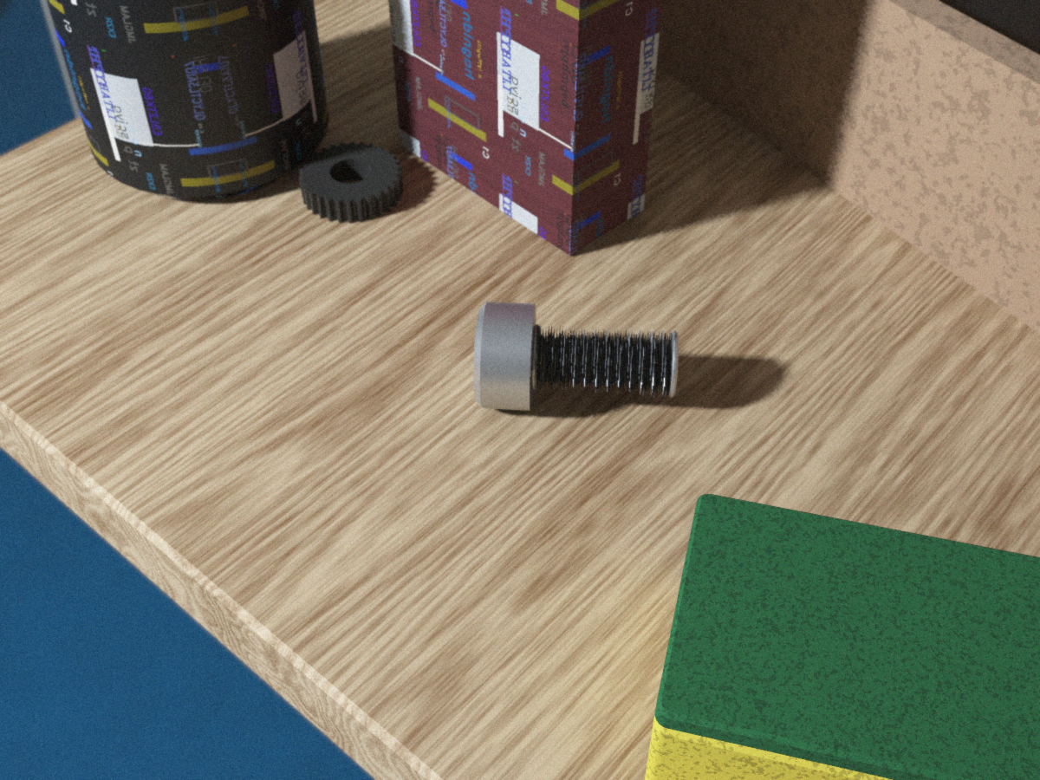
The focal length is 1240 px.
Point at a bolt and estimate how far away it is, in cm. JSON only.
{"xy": [537, 356], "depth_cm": 35.1}
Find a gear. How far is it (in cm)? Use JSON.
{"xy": [351, 197], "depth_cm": 42.2}
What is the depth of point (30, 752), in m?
1.28
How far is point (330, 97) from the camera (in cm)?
48.2
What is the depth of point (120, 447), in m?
0.35
